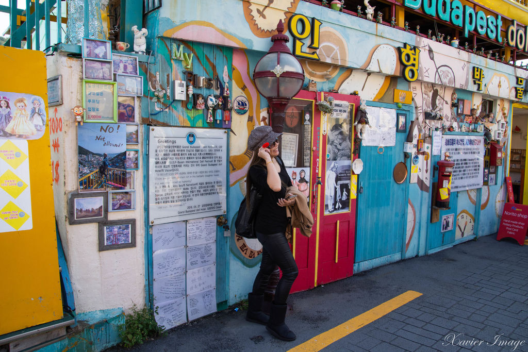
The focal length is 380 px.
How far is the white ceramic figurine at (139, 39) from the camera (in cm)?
368.6
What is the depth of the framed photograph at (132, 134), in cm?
362.7
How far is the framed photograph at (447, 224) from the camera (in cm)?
743.8
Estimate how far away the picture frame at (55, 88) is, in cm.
336.9
